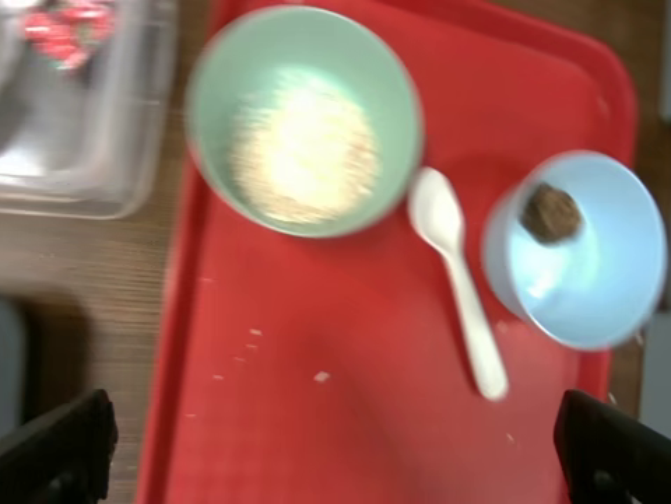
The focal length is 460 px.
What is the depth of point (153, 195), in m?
0.26
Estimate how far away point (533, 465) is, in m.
0.32
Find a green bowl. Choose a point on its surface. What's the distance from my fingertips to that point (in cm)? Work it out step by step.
Where the fingertips would meet: at (334, 414), depth ≈ 9.5 cm
Green bowl: at (280, 39), depth ≈ 24.5 cm
Forward = object depth - fingertip depth = 24.5 - 9.5 = 15.0 cm
Right of the fingertips ≈ -3.1 cm
Down from the fingertips ≈ -14.9 cm
Straight-line distance = √(forward² + right² + down²) = √(15.0² + (-3.1)² + (-14.9)²) = 21.4 cm
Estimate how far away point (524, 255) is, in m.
0.32
